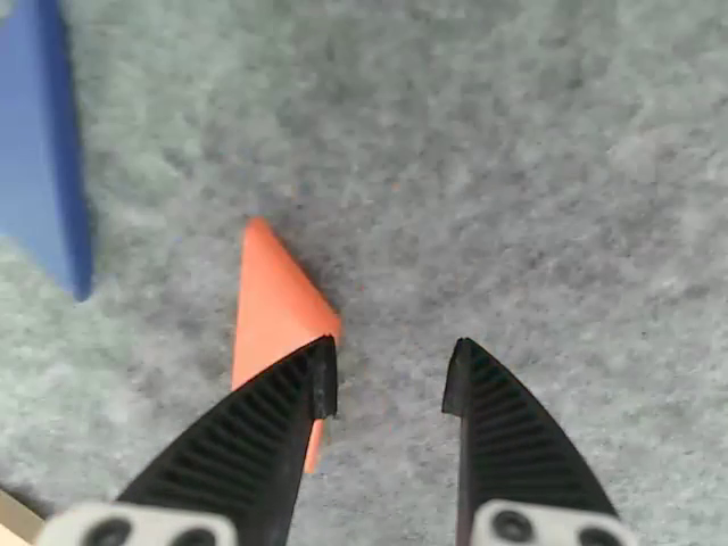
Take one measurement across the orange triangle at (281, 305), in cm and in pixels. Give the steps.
Physical size ≈ 2.4 cm
Edges: (239, 302), (333, 310)
Size in pixels = √((333 − 239)² + (310 − 302)²) = 94 px
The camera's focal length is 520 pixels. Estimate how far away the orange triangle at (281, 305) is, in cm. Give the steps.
Distance from the camera = focal length × physical size ÷ size in pixels = 520 × 2.4 ÷ 94 = 13.3 cm
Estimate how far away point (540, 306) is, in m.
0.131
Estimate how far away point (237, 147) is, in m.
0.116
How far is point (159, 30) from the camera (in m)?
0.105
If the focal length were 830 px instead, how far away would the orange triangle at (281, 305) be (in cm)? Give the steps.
Distance from the camera = focal length × physical size ÷ size in pixels = 830 × 2.4 ÷ 94 = 21.2 cm
